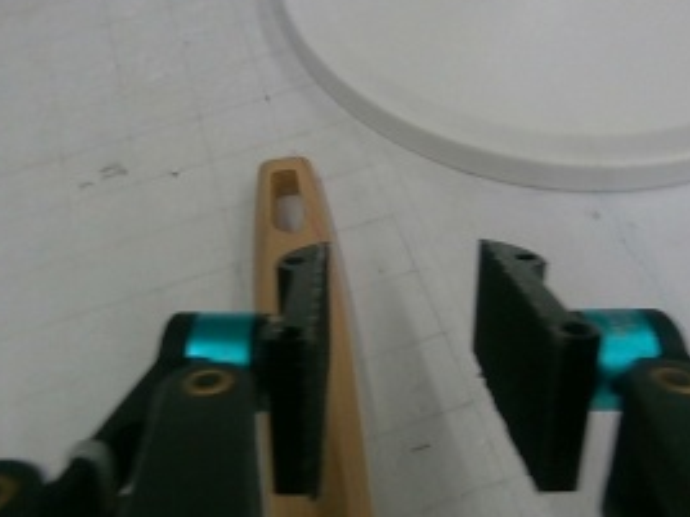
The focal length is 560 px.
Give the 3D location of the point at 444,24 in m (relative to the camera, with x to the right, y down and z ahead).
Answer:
(0.032, -0.075, 0.181)

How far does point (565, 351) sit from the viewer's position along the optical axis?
0.070 m

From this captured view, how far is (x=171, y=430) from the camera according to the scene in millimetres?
60

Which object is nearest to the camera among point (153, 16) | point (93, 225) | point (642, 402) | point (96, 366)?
point (642, 402)

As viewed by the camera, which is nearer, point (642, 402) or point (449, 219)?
point (642, 402)

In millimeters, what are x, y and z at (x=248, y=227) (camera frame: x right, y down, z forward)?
(-28, -9, 165)

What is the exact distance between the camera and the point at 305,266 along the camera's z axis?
0.300ft

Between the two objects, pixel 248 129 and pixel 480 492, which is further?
pixel 248 129

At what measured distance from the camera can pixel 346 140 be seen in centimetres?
17.7

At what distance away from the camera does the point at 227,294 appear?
15.5cm

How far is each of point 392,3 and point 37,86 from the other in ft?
0.419

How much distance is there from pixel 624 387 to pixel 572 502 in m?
0.071

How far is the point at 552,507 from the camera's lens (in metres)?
0.124

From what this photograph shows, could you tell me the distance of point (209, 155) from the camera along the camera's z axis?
0.586ft

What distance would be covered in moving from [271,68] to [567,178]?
10.5 centimetres

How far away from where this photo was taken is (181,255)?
0.162 m

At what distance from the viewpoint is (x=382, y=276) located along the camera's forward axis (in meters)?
0.154

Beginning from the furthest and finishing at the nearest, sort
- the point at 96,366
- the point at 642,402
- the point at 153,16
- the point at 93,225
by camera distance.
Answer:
1. the point at 153,16
2. the point at 93,225
3. the point at 96,366
4. the point at 642,402

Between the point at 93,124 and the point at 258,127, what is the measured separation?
57 mm

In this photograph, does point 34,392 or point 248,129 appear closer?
point 34,392

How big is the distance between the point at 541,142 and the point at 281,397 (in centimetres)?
11.7

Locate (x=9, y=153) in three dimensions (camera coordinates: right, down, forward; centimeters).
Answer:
(-11.1, -3.5, 18.5)

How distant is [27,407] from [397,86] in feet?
0.449
